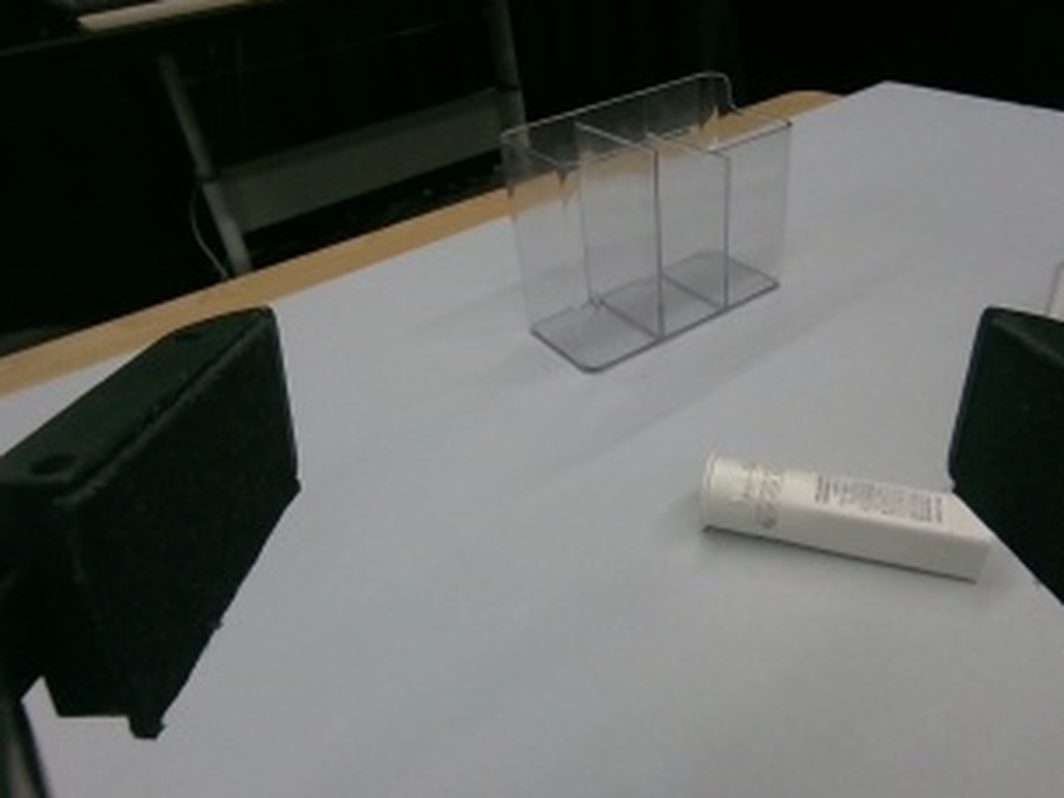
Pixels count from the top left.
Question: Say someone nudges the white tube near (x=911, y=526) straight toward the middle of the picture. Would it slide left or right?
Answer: Left

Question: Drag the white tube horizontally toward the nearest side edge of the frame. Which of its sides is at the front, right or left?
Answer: Right

